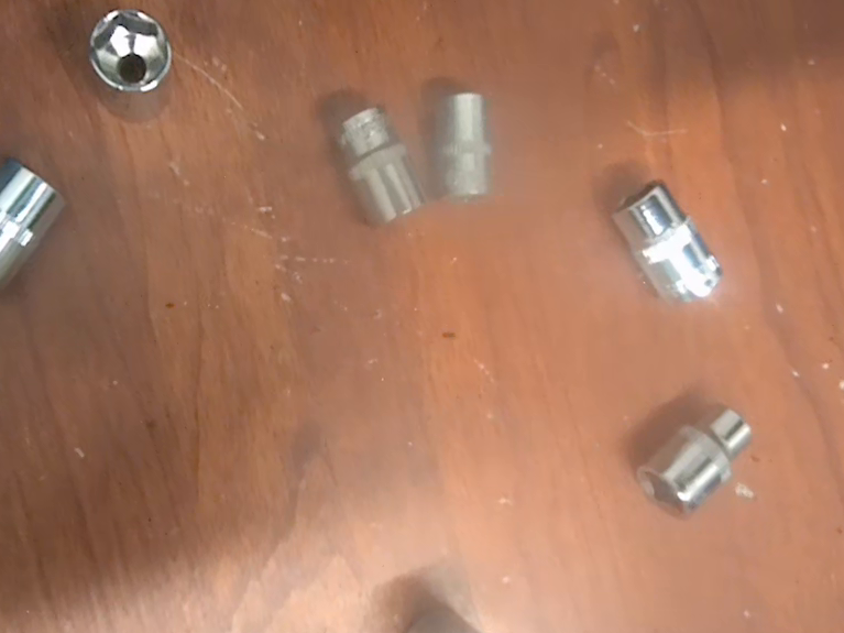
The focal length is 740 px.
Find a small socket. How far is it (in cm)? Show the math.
Pixel: (375, 153)
Opposite edges: (356, 114), (400, 217)
Apparent span = √((400 − 356)² + (217 − 114)²) = 112 px
Physical span ≈ 2.6 cm
Depth = focal length × physical span / apparent span = 740 × 2.6 / 112 = 17.2 cm
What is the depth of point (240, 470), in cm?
17.5
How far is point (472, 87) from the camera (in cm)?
19.9
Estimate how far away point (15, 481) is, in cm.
16.3
